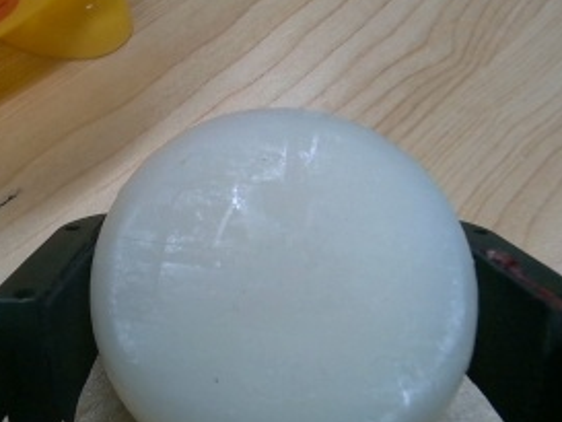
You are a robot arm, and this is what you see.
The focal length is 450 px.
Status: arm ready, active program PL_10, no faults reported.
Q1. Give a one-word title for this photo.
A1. Grasp

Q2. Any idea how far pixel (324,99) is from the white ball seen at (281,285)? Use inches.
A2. 3.2 inches

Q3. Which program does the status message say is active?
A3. PL_10

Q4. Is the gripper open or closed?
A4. Open, around an object

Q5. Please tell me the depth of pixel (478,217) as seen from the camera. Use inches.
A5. 4.9 inches

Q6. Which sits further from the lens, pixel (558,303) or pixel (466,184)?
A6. pixel (466,184)

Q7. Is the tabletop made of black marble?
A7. No, it looks like pale wood

